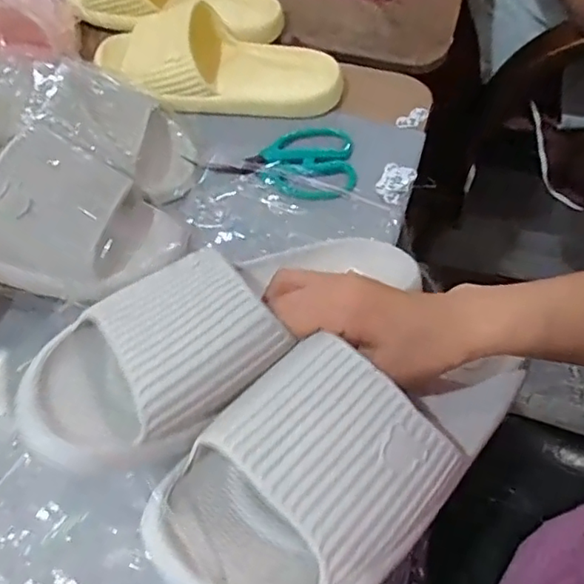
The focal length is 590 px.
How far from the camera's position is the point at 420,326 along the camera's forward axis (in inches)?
12.84

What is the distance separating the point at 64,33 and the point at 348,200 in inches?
13.77

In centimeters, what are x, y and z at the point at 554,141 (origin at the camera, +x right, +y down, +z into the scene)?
(41.3, -23.6, 93.7)

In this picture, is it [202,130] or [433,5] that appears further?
[433,5]

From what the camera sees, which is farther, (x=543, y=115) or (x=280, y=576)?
(x=543, y=115)

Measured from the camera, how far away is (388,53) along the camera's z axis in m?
0.655

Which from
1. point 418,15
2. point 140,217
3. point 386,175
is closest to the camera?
point 140,217

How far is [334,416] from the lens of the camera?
0.970 ft

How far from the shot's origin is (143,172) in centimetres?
50.6

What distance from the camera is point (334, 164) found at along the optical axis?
540 millimetres

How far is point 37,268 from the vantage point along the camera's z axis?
1.418ft

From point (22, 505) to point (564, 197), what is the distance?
2.771 feet

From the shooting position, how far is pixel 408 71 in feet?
2.071

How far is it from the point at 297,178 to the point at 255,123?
9.7 cm

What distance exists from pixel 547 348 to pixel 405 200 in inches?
8.30

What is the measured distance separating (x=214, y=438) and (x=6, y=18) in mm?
560

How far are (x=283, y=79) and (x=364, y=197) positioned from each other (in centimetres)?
16.4

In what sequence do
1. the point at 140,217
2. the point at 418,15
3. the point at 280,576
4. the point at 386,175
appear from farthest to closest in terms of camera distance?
the point at 418,15, the point at 386,175, the point at 140,217, the point at 280,576

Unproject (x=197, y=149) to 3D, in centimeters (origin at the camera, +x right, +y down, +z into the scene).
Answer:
(-8.9, -13.4, 55.7)

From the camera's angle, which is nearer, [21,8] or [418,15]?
[21,8]

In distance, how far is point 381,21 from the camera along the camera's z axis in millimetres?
658

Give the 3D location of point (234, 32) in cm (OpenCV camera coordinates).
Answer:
(-6.2, -27.8, 63.8)

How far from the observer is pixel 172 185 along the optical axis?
52.1 centimetres
